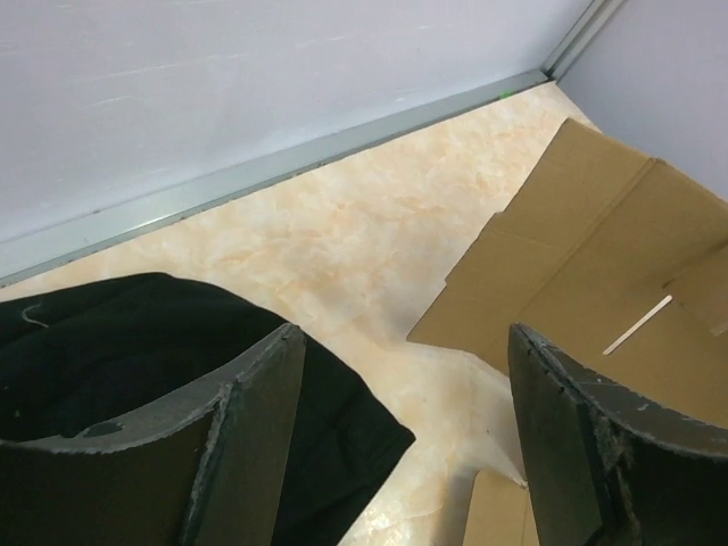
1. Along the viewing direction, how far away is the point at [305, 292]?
13.6 in
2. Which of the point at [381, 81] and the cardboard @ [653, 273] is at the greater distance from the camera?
The point at [381, 81]
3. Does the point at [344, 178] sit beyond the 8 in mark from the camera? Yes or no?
Yes
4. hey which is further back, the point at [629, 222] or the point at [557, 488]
The point at [629, 222]
